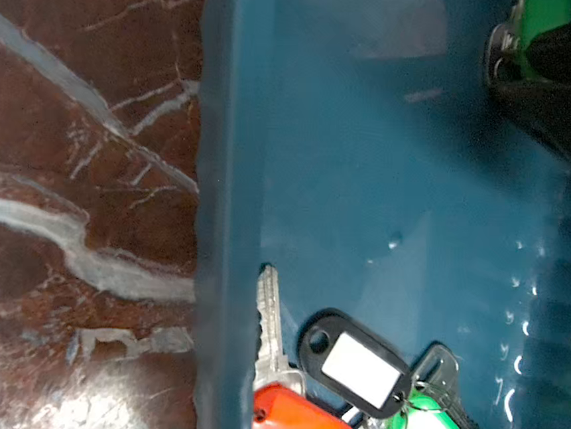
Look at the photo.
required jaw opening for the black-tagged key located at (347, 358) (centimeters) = 2
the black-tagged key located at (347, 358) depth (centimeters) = 15
